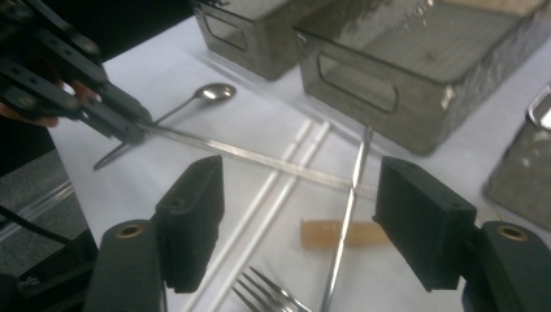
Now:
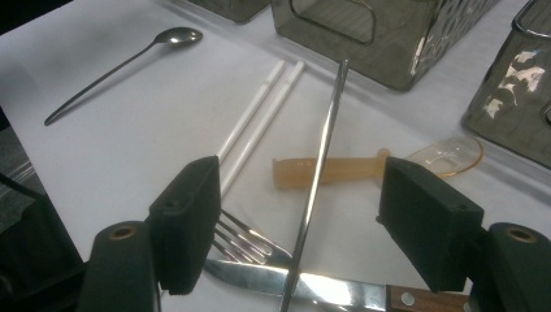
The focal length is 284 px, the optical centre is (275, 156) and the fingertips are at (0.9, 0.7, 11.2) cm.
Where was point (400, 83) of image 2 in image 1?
[422, 148]
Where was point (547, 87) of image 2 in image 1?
out of view
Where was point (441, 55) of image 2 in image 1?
[460, 121]
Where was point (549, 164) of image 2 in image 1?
out of view
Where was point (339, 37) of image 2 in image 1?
[364, 103]
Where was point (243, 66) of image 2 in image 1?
[273, 123]
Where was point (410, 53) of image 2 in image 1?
[429, 124]
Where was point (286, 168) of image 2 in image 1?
[313, 229]
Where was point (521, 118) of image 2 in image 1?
[541, 195]
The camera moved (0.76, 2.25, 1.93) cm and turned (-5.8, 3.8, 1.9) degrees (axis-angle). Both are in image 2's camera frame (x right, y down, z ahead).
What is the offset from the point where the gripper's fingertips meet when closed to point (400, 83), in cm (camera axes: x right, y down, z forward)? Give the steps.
Same point in image 1: (422, 148)
Lens distortion: small
With the camera's turn undone = (422, 148) rotated by (5.8, -3.8, -1.9) degrees = (399, 115)
Parallax in y = 115 - 83 = 32 px
Pixels from centre = 115 - 156 = -41 px
Depth = (focal length * move down - pixels from centre * move ahead) / parallax = (284 * 2.25 - (-41) * 1.93) / 32 = (639 - (-79.13)) / 32 = 718.13 / 32 = 22.4 cm
Right of the camera = (x - centre x) * depth / focal length = (400 - 275) * 22.4 / 284 = 9.9 cm
Down from the camera = (y - centre y) * depth / focal length = (83 - 156) * 22.4 / 284 = -5.8 cm
From the fingertips = (right, down, depth) - fingertips = (9.9, -5.8, 22.4) - (0.9, 0.7, 11.2) = (9.0, -6.5, 11.2) cm
Between the fingers? no
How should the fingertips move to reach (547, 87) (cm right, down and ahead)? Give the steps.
Same point in image 1: out of view, so can't triangulate
Depth: about 14.1 cm
Right of the camera: about 13.7 cm
Down from the camera: about -3.4 cm
From the fingertips = (right, down, depth) - fingertips = (13.7, -3.4, 14.1) - (0.9, 0.7, 11.2) = (12.8, -4.1, 2.9) cm
Between the fingers? no
